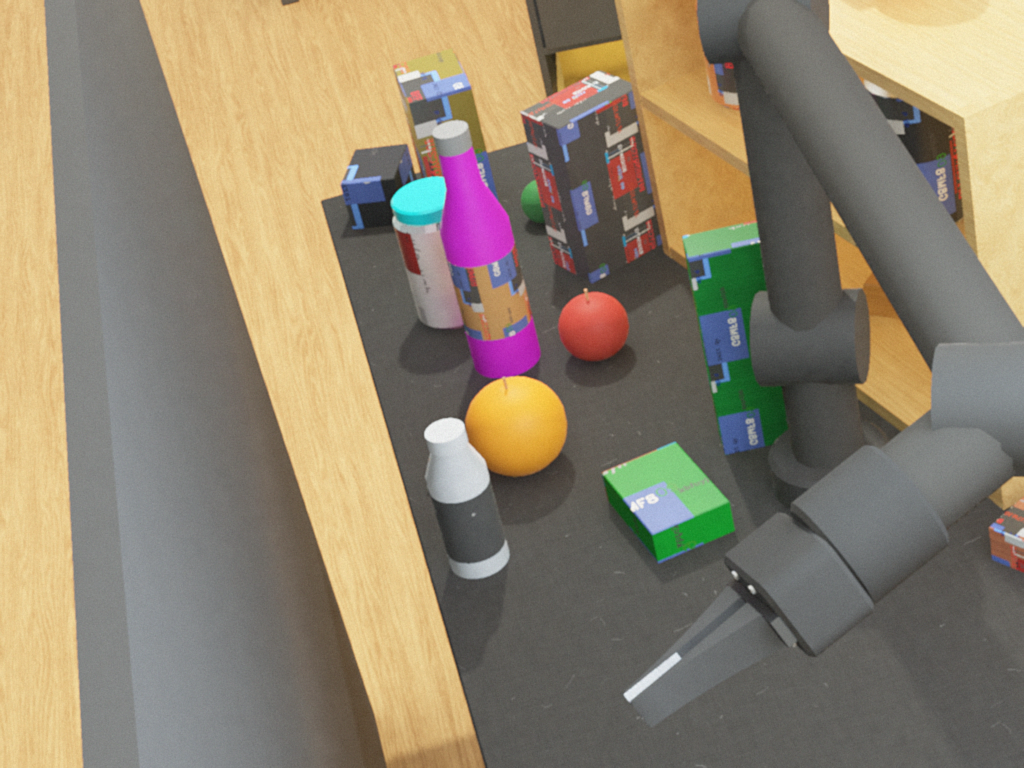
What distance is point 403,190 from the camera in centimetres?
191.2

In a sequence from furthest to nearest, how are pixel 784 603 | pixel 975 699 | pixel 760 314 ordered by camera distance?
pixel 760 314 > pixel 975 699 > pixel 784 603

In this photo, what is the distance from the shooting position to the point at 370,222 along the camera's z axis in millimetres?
2131

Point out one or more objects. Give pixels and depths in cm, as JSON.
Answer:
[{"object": "box", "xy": [592, 176], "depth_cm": 191.1}]

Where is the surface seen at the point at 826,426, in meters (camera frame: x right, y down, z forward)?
(0.233, 0.032, 1.576)

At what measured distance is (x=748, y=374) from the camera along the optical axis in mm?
1657

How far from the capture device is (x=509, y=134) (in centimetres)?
380.5

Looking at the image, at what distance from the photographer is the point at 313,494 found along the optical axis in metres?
3.01

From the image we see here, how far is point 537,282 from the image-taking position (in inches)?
77.93

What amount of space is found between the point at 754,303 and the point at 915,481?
488mm

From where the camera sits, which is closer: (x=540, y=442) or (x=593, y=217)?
(x=540, y=442)

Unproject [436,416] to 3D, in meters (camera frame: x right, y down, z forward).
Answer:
(-0.065, 0.028, 1.830)

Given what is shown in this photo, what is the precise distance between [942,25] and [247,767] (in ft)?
2.52

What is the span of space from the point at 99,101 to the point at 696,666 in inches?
21.00

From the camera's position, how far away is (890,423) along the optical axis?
1.69 m

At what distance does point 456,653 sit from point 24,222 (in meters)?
2.55

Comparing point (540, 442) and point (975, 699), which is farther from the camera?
point (540, 442)

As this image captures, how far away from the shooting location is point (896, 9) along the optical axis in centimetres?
154.6
